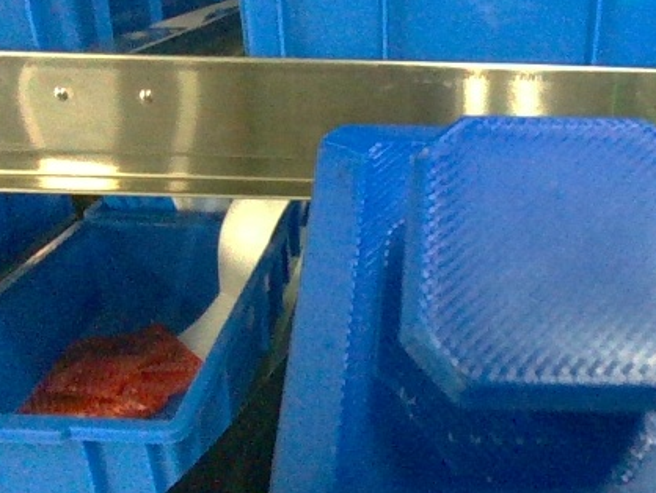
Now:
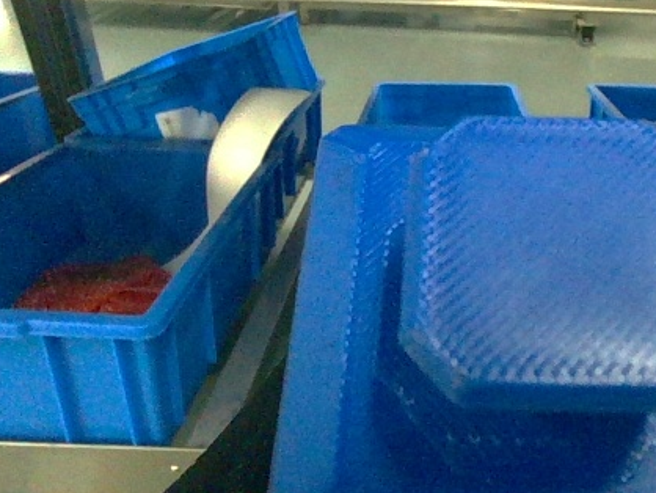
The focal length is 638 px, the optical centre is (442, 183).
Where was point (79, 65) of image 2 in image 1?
hidden
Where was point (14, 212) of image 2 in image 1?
[42, 294]
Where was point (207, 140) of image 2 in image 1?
[218, 214]
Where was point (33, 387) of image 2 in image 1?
[71, 481]
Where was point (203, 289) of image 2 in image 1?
[221, 380]
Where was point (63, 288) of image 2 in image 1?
[88, 365]
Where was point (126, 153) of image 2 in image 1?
[142, 229]
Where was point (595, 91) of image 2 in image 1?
hidden
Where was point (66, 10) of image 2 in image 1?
hidden
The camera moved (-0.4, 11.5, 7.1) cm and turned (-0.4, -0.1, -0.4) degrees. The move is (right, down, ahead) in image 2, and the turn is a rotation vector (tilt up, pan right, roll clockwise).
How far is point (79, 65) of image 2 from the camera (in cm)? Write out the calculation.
Same point in image 1: hidden, so can't triangulate
Depth ~ 116.2 cm
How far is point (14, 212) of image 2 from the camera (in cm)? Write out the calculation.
Same point in image 1: (42, 294)
Lens distortion: small
With the camera's turn undone = (42, 294) rotated by (0.4, 0.1, 0.4) degrees = (43, 287)
Parallax in y = 287 - 212 = 75 px
Pixels from centre = 287 - 183 = 104 px
Depth = (focal length * move down - pixels from centre * move ahead) / parallax = (638 * 11.5 - 104 * 7.1) / 75 = (7337 - 738.4) / 75 = 6598.6 / 75 = 88.0 cm
